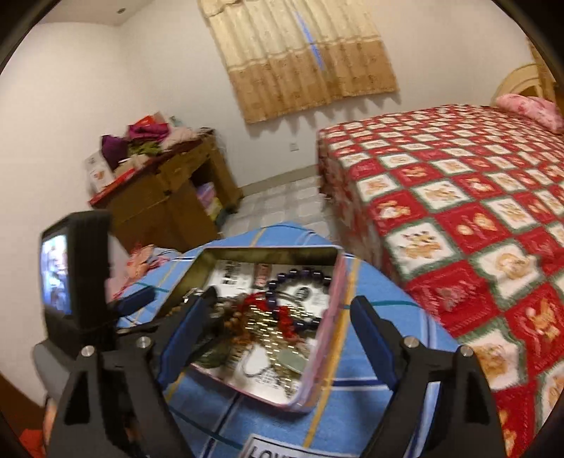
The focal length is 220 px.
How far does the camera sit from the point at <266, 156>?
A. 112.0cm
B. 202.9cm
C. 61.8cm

B. 202.9cm

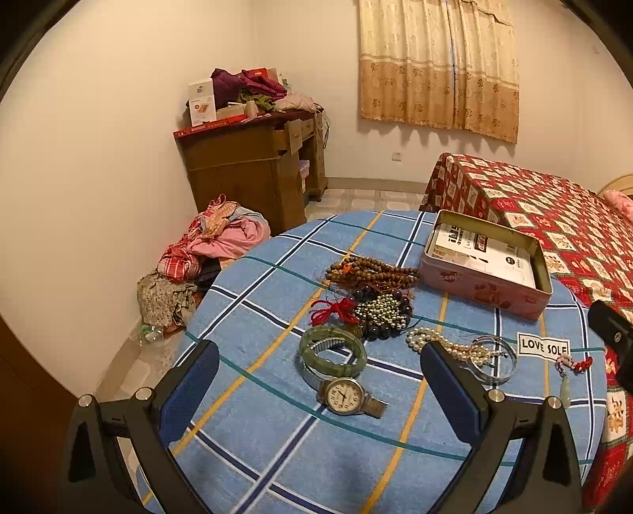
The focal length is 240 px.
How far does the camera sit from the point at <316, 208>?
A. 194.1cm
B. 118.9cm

A. 194.1cm

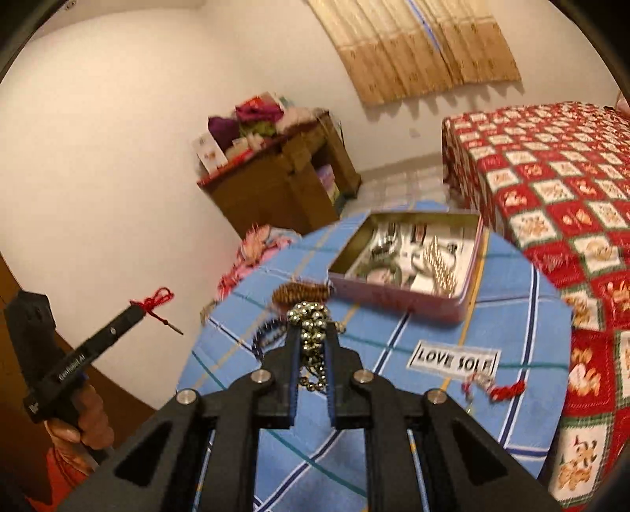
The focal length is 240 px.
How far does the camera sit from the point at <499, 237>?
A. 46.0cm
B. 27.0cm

B. 27.0cm

